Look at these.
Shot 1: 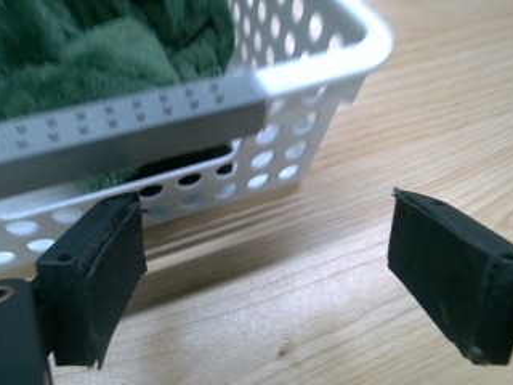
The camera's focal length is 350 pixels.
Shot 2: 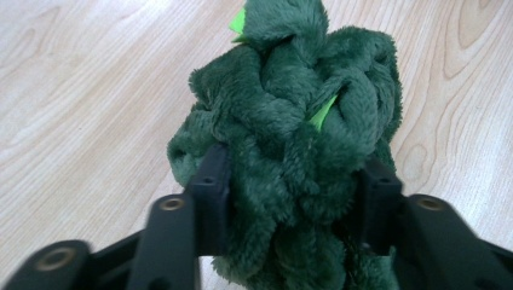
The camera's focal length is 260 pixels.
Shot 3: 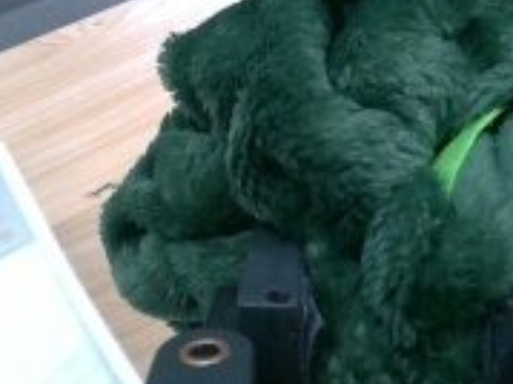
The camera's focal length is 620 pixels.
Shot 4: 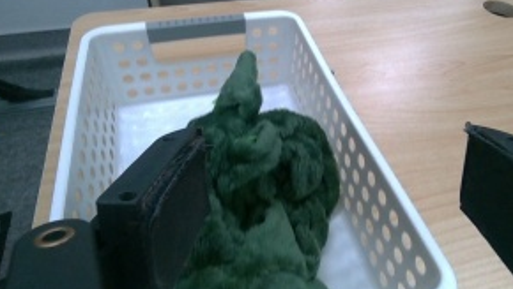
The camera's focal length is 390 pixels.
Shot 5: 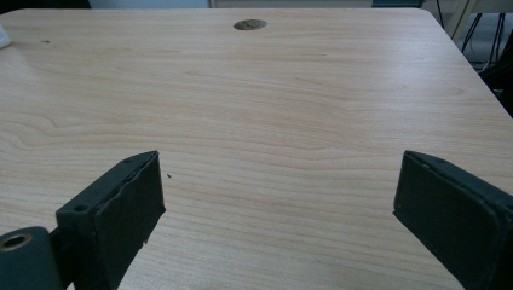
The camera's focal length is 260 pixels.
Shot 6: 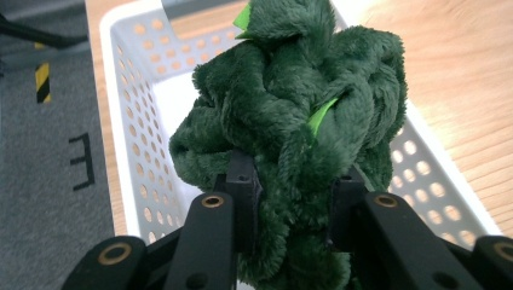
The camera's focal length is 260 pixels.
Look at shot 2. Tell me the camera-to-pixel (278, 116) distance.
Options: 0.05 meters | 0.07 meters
0.07 meters
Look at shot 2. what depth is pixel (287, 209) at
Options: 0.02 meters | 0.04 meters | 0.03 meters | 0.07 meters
0.07 meters
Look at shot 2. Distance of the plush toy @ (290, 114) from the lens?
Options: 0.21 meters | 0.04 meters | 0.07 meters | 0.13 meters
0.07 meters
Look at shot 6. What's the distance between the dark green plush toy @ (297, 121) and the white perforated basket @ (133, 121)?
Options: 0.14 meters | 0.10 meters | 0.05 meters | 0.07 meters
0.14 meters
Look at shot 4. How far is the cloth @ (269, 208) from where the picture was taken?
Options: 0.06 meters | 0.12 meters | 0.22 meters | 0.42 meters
0.22 meters
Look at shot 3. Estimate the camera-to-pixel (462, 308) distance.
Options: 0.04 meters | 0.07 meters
0.07 meters
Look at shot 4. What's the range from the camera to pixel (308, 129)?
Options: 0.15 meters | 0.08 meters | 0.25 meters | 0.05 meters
0.25 meters
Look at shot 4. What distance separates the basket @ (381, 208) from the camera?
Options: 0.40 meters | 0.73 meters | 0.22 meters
0.22 meters
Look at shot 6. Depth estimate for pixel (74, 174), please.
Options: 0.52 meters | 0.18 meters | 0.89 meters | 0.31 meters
0.89 meters
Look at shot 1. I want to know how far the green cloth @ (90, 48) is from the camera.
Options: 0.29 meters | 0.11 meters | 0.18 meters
0.11 meters
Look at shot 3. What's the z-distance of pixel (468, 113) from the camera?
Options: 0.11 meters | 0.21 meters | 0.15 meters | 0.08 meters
0.08 meters
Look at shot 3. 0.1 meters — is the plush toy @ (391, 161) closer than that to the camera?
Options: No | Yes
Yes
